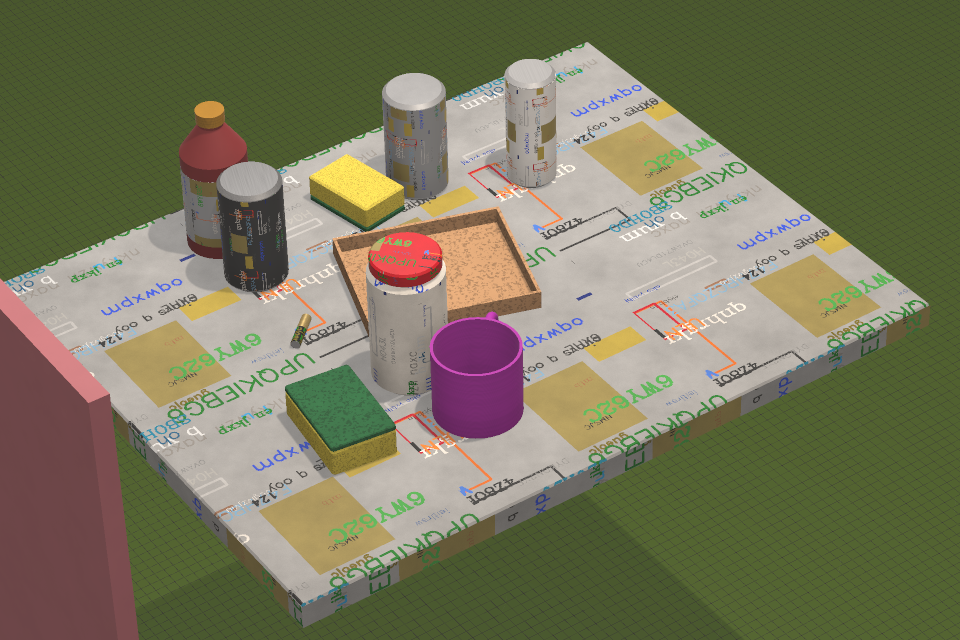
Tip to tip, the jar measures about 0.16 m.
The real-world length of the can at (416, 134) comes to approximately 0.13 m.
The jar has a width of 0.07 m.
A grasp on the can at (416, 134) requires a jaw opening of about 0.06 m.
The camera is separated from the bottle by 3.32 m.
